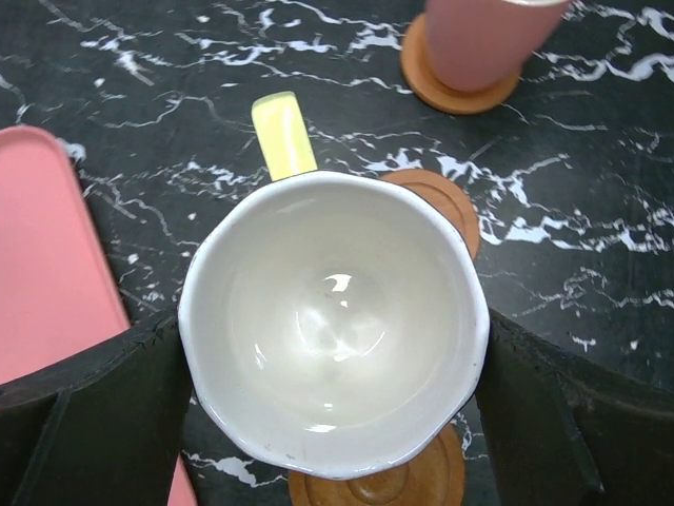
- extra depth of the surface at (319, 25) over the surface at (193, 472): 6 cm
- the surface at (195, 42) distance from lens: 34 cm
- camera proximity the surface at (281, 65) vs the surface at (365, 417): the surface at (365, 417)
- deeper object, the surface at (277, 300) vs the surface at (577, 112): the surface at (577, 112)
